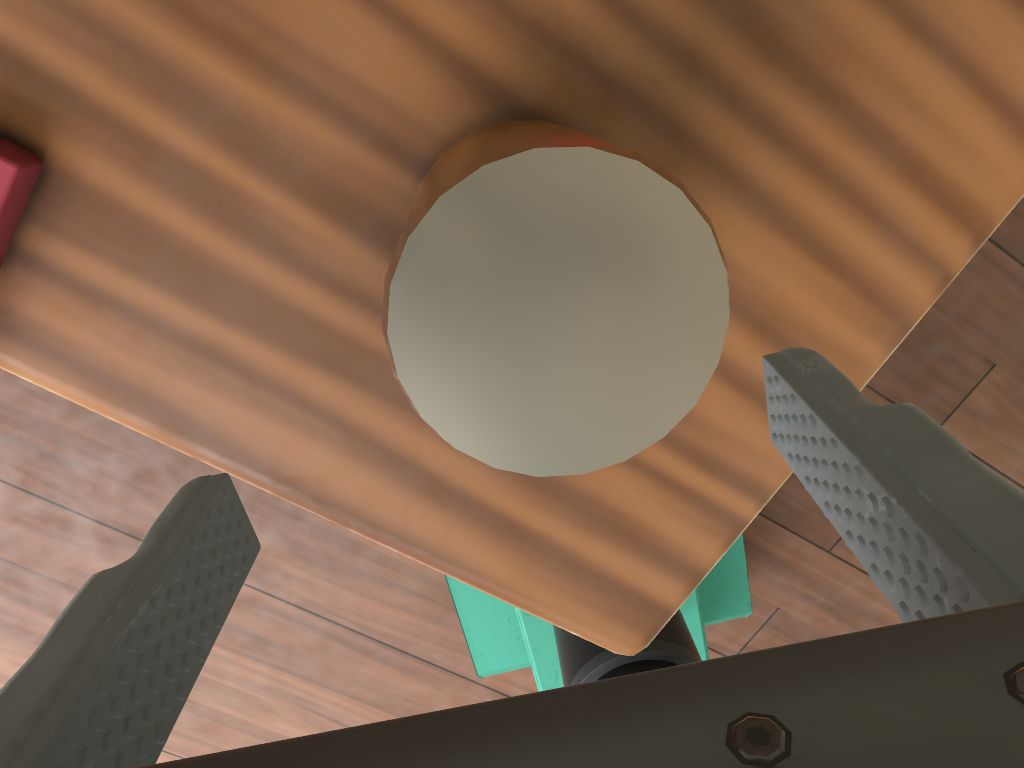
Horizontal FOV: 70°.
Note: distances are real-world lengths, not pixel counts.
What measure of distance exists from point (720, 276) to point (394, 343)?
0.092 meters

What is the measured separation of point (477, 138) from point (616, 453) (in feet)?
0.387

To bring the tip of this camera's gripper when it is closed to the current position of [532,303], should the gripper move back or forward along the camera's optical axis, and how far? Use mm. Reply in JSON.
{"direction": "forward", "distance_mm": 48}

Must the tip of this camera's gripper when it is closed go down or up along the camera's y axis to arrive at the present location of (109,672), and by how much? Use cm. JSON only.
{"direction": "down", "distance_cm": 2.6}

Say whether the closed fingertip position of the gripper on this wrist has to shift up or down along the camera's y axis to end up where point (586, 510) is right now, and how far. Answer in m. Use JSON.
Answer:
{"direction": "down", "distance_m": 0.048}

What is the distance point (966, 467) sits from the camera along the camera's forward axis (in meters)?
0.098

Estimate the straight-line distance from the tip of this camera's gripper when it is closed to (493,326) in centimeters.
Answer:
5.9

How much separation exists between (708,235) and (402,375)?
92 millimetres

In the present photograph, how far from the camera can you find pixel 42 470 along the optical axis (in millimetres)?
1143

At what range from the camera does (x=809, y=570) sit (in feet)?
4.342

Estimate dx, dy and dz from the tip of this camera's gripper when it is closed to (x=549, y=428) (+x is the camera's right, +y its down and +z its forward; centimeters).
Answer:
(1.4, -0.2, 6.3)

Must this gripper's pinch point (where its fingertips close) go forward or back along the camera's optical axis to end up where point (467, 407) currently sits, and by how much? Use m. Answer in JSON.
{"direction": "forward", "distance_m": 0.058}

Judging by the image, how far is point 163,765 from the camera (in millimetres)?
66

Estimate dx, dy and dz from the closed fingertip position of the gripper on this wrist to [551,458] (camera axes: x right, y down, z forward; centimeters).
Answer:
(1.5, 0.7, 6.7)

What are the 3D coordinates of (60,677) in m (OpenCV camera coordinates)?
(-0.062, 0.041, 0.100)

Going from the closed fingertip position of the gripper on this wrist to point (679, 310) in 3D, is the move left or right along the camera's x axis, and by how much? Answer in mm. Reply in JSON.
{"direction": "right", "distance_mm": 50}

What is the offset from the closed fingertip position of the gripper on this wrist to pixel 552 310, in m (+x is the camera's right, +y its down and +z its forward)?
(0.014, -0.035, 0.049)

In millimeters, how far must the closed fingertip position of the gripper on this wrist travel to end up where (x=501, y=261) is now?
64

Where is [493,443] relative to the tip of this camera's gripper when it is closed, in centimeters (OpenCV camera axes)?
(-0.3, 0.3, 6.3)

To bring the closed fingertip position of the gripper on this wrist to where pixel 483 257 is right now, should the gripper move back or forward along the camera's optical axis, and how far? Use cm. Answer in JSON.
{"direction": "forward", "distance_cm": 4.2}
